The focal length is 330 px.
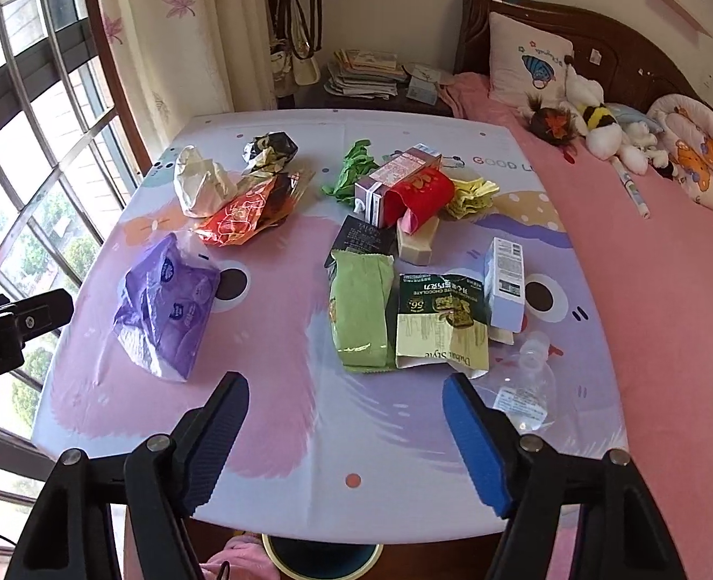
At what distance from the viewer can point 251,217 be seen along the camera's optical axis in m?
0.360

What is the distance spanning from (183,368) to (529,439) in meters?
0.290

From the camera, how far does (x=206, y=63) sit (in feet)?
1.573

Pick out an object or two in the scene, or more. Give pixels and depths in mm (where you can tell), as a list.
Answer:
- green pouch [361, 314]: 297 mm
- dark bin [322, 567]
- dark green chocolate wrapper [439, 319]: 279 mm
- pink bed [667, 292]
- crushed clear bottle [527, 384]
- purple carton [393, 174]: 369 mm

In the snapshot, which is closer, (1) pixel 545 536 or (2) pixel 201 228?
(1) pixel 545 536

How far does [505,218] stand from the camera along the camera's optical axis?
41.0cm

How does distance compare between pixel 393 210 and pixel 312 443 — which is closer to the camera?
pixel 312 443

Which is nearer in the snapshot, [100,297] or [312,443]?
[312,443]

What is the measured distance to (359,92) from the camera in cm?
99.3

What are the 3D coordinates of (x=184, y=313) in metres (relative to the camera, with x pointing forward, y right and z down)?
(0.293, -0.168, 0.024)

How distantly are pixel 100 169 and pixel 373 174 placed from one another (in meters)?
0.657

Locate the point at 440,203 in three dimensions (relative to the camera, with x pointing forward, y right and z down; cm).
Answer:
(35.7, 9.5, -9.8)

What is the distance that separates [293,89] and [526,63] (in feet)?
2.763

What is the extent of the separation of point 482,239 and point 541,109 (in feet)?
2.481

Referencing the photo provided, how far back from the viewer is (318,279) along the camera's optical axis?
1.139ft

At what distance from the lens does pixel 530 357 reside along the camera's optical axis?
11.71 inches

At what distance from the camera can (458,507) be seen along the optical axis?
0.221m

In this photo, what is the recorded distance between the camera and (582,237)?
592 millimetres
